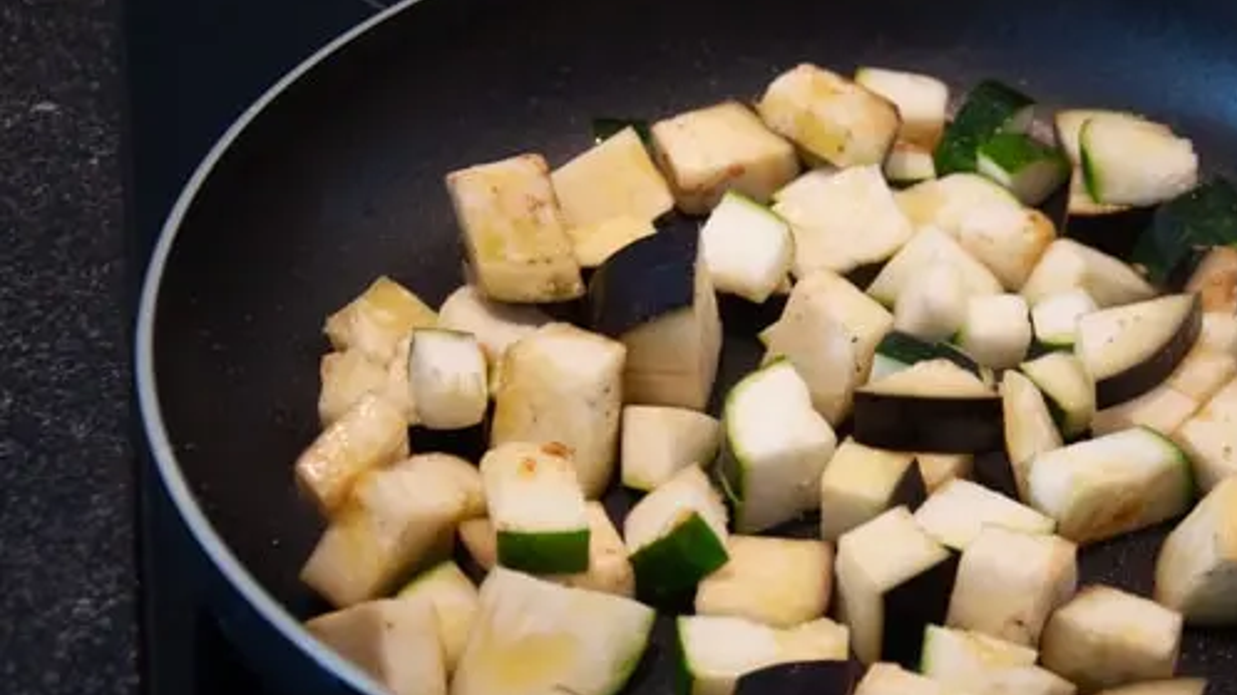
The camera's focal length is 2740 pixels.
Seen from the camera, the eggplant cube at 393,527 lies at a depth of 545mm.
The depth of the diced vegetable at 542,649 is 524mm.
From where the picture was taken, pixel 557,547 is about 541mm away.
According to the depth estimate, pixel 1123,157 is 640mm from the camera.
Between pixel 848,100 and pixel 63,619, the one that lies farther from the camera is pixel 848,100.
